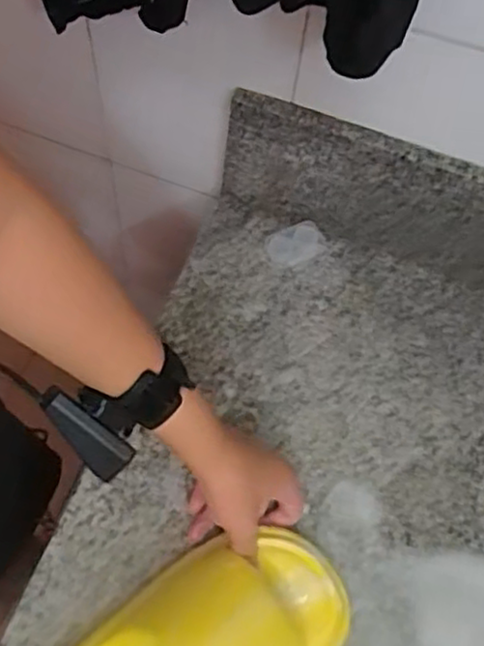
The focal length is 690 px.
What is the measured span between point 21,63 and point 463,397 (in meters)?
0.548

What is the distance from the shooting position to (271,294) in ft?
2.228

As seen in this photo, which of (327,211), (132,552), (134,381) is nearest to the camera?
(134,381)

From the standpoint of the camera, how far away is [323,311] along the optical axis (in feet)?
2.225

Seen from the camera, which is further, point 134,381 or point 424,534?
point 424,534

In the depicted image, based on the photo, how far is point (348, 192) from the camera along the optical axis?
0.646 metres

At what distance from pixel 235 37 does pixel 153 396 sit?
0.296 meters

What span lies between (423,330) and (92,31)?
42.2 cm

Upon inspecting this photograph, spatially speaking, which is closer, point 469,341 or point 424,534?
point 424,534

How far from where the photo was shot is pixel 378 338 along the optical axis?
2.211 feet

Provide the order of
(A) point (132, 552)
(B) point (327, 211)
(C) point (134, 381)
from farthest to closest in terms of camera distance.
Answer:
(B) point (327, 211), (A) point (132, 552), (C) point (134, 381)

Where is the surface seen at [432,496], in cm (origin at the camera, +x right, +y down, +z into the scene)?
(15.7, 13.8, 62.0)

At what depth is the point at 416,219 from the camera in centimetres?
64.9

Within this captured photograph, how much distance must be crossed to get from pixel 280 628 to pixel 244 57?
16.80 inches

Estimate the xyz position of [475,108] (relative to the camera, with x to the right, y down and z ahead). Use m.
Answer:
(0.186, -0.172, 0.539)

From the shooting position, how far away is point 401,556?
0.599m

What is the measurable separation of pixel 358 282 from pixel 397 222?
72 millimetres

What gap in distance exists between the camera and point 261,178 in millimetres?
678

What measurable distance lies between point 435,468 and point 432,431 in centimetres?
3.1

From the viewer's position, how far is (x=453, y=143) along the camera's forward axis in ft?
1.891

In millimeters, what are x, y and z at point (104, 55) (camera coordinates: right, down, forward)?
(-132, -258, 624)

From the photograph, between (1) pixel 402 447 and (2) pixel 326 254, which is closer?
(1) pixel 402 447

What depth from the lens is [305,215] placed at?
2.295 feet
